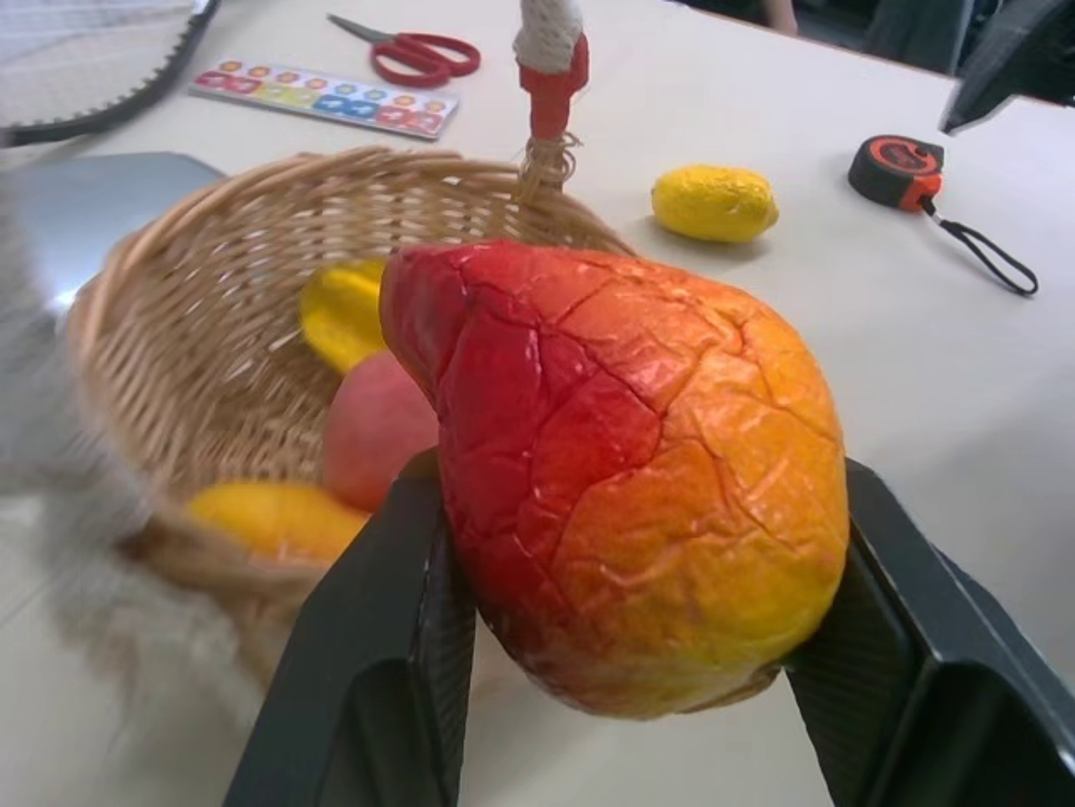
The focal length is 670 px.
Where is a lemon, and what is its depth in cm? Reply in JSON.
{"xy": [707, 202], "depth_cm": 40.2}
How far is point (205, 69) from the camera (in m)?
0.527
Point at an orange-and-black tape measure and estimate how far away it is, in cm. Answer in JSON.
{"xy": [897, 172], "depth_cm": 46.6}
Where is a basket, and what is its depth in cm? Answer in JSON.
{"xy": [204, 379], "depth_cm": 26.4}
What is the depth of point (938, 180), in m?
0.464
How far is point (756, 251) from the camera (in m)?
0.434
